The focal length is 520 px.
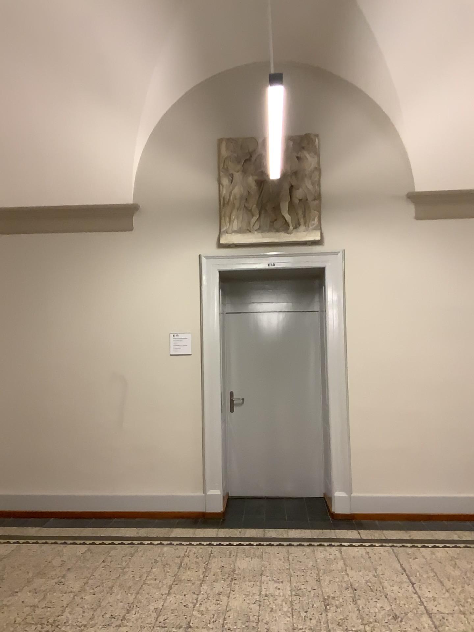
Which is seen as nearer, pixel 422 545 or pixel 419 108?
pixel 422 545

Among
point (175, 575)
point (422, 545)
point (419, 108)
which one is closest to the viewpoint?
point (175, 575)

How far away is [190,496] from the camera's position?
4910 millimetres

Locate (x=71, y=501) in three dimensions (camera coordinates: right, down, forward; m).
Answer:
(-1.56, 1.82, 4.96)

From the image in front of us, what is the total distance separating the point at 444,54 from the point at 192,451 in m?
4.21

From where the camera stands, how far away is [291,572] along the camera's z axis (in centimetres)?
362

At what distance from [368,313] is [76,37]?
358 centimetres

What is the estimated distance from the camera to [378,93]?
499 cm

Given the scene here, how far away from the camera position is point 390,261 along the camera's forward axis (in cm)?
497

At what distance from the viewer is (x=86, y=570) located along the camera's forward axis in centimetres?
373

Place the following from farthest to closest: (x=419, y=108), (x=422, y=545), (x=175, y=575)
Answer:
1. (x=419, y=108)
2. (x=422, y=545)
3. (x=175, y=575)

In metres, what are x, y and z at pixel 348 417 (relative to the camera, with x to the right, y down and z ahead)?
(1.05, 1.01, 4.90)

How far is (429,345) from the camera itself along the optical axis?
4.89 m

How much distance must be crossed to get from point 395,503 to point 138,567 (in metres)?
2.38

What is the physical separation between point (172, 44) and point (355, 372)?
135 inches

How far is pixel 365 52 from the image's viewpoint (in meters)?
4.76

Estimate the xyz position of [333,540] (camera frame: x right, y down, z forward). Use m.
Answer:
(0.78, 1.85, 4.18)

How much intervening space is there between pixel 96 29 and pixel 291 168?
6.81 ft

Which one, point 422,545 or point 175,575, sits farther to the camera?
point 422,545

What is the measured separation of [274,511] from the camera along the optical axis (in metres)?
4.98

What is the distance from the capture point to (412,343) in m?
4.90

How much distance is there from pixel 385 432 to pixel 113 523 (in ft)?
8.58
